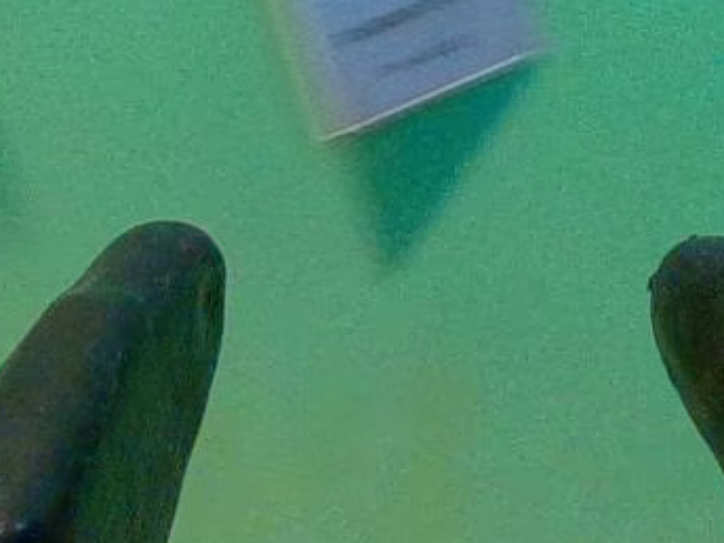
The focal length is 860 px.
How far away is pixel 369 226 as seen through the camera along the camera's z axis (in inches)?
9.65

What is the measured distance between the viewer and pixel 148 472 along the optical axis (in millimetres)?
78

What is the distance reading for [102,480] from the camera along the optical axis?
0.07m

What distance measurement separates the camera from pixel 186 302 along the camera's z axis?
88 mm

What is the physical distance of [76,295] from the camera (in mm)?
83

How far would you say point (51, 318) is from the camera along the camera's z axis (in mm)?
79

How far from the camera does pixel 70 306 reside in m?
0.08

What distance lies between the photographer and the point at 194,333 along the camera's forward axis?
9.2 centimetres

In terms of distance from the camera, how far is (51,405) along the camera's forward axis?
6.8 centimetres

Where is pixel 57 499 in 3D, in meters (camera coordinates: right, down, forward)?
(-0.021, 0.016, 0.062)
